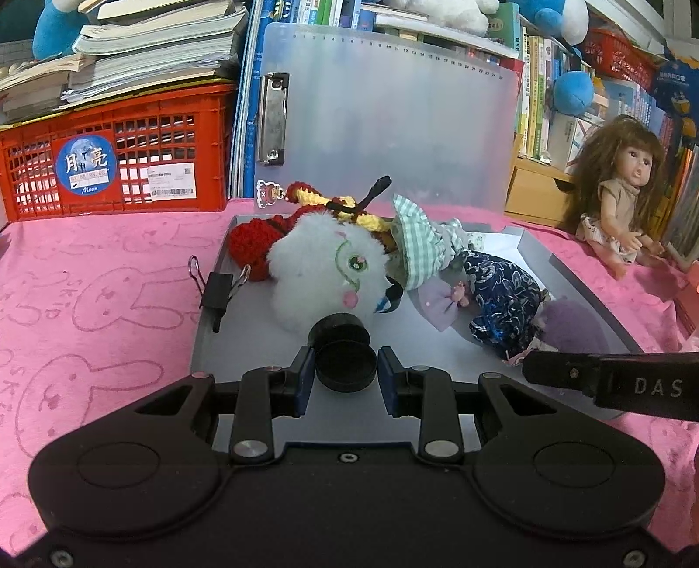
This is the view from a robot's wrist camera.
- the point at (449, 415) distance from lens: 7.2 centimetres
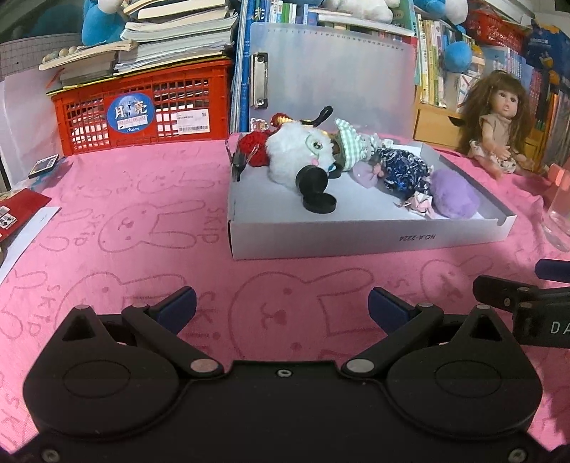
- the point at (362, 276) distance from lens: 18.6 centimetres
